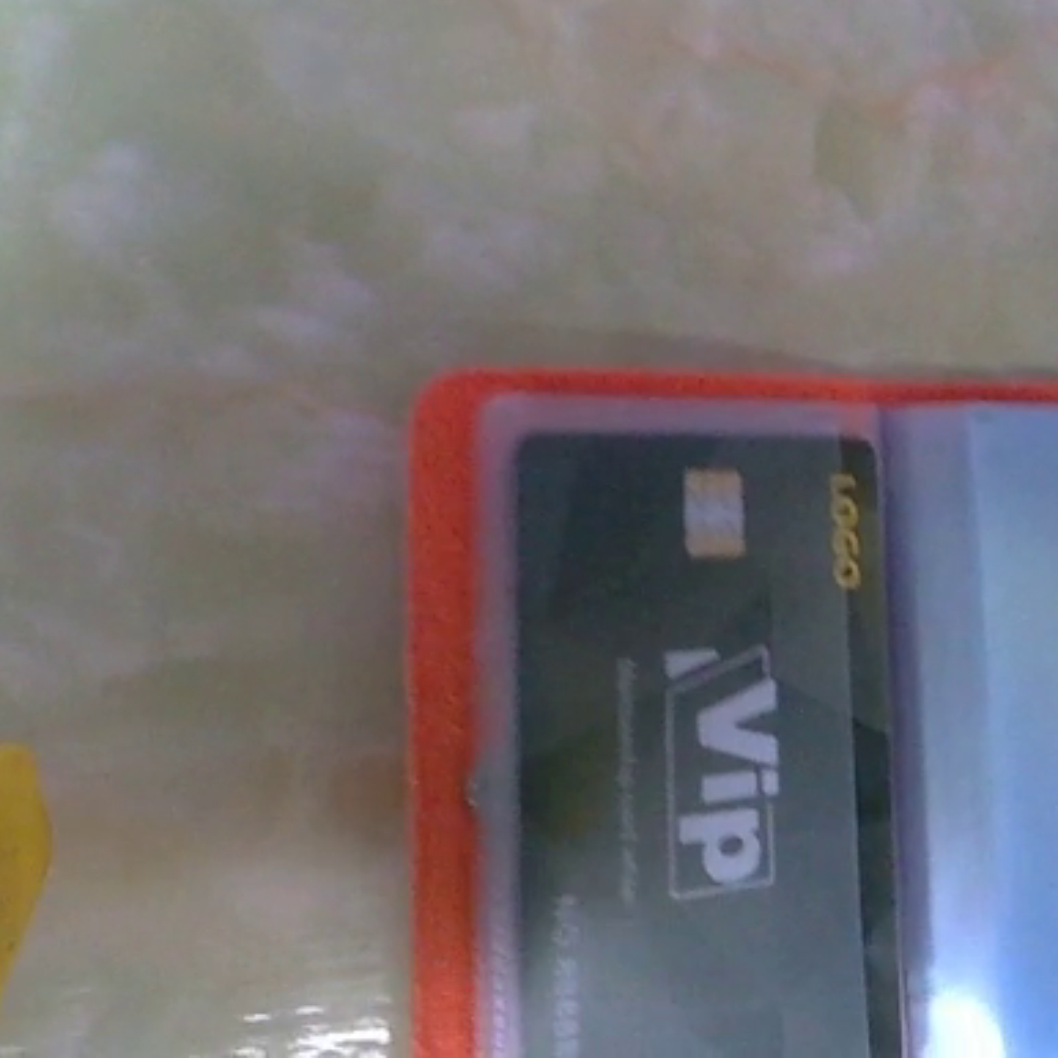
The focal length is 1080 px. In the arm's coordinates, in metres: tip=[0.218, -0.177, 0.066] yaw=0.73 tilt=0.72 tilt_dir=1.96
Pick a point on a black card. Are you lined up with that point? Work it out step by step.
Black card: at (705, 908)
Where the gripper would land if lowered vertically: (489, 690)
Gap right in the picture ≈ 0.029 m
Gap up in the picture ≈ -0.027 m
Picture right, in the arm's axes = (cos(yaw), sin(yaw)) = (cos(0.73), sin(0.73)) = (0.745, 0.667)
Picture up, in the arm's axes = (-sin(yaw), cos(yaw)) = (-0.667, 0.745)
Move = gap right × picture right + gap up × picture up = 0.029 × (0.745, 0.667) + (-0.027) × (-0.667, 0.745) = (0.040, -0.001) m
New position = tip + move = (0.218, -0.177) + (0.040, -0.001) = (0.258, -0.178) m
Distance to move = √(0.040² + (-0.001)²) = 0.040 m
Lined up (within 0.02 m)? 0.040 ≥ 0.02, so no
